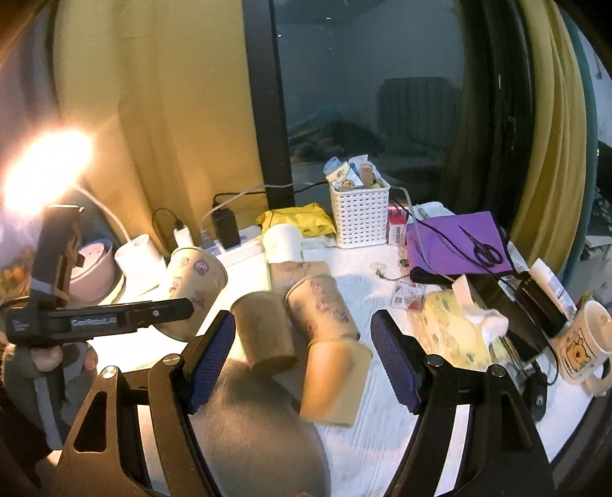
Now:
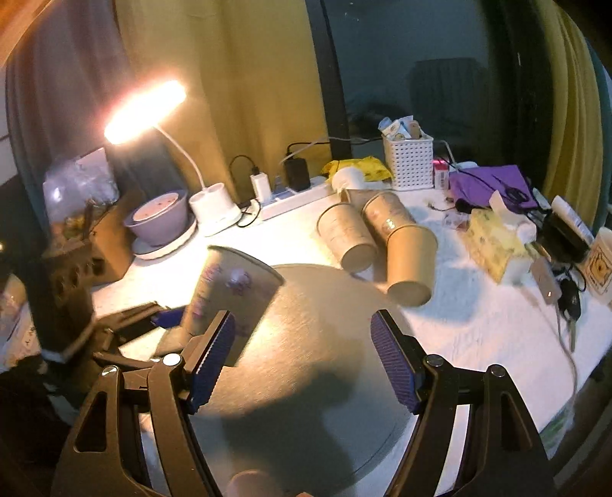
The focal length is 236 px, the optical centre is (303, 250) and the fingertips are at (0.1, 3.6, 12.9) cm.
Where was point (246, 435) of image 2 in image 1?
out of view
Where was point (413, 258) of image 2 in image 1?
[333, 385]
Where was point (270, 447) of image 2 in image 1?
out of view
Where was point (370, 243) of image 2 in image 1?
[284, 354]
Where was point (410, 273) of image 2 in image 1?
[328, 404]
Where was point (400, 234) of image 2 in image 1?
[323, 349]
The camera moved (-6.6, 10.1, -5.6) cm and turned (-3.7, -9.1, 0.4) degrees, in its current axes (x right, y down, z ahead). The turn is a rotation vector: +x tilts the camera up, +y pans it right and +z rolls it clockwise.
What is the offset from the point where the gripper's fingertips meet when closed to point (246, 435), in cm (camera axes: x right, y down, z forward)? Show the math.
Match in image 1: out of view, so can't triangulate
Depth: about 16.7 cm
Right of the camera: about -5.3 cm
Down from the camera: about 17.4 cm
Offset = (right, down, depth) - fingertips = (-5.3, 17.4, 16.7) - (0.1, 3.6, 12.9) = (-5.4, 13.8, 3.8) cm
Between the fingers? no
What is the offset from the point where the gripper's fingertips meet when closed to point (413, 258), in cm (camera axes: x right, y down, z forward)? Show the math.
Match in image 1: (333, 385)
Lens distortion: too large to triangulate
Depth: about 24.1 cm
Right of the camera: about 12.2 cm
Down from the camera: about 0.9 cm
Offset = (right, down, depth) - fingertips = (12.2, 0.9, 24.1) - (0.1, 3.6, 12.9) = (12.1, -2.7, 11.2) cm
Between the fingers? no
